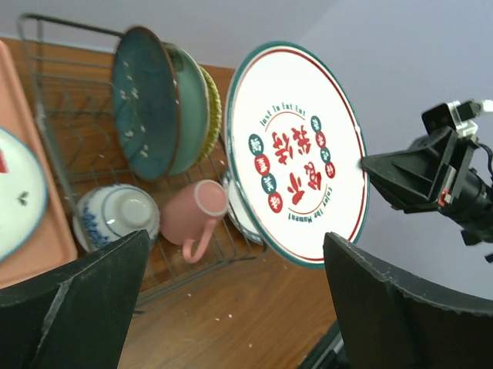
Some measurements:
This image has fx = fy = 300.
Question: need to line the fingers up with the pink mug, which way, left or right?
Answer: left

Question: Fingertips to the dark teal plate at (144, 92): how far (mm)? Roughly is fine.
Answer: 367 mm

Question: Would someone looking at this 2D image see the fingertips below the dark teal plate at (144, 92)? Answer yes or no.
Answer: yes

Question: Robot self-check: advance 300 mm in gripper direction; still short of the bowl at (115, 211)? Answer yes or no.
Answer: no

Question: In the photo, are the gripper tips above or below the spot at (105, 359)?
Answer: above

